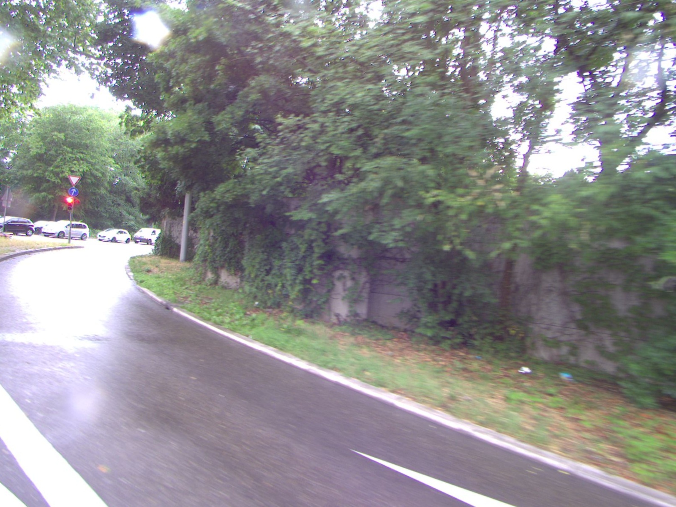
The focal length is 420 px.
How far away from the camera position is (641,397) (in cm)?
576

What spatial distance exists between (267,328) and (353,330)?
2.03 meters

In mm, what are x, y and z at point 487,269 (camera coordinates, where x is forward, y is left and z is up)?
(8227, -2891, -301)

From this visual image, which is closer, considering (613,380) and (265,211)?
(613,380)

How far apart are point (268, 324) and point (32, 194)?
58206 mm

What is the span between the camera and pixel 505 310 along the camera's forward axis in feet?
27.4

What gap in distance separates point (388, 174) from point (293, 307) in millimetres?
5489

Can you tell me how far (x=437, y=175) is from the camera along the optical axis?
230 inches

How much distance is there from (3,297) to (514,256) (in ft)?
31.8

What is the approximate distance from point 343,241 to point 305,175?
1.98 metres

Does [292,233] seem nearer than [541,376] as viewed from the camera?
No

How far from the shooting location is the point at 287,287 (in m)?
10.1

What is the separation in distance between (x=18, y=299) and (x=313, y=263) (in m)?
6.23

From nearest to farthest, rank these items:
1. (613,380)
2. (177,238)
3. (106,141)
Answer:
1. (613,380)
2. (177,238)
3. (106,141)

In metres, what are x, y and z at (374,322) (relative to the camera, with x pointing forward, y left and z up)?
(10.93, -0.95, -1.75)

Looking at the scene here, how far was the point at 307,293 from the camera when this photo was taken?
1036cm

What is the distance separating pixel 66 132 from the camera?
53.7m

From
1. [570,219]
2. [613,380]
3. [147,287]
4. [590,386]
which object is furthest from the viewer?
[147,287]

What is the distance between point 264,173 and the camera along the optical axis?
7896 mm

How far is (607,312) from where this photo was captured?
26.1 feet

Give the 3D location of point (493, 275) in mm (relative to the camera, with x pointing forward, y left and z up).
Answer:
(8183, -2979, -418)

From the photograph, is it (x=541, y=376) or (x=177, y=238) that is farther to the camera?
(x=177, y=238)

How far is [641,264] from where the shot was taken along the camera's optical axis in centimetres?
774
